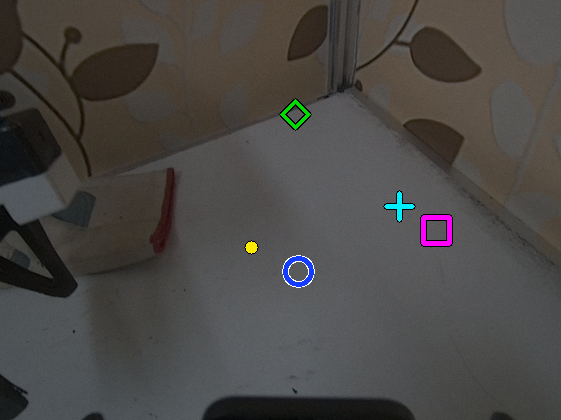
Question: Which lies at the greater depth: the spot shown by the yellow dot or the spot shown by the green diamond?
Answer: the spot shown by the green diamond

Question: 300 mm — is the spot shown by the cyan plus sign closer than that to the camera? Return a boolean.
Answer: false

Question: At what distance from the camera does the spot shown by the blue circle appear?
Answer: 360 mm

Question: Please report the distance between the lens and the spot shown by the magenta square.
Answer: 383 mm

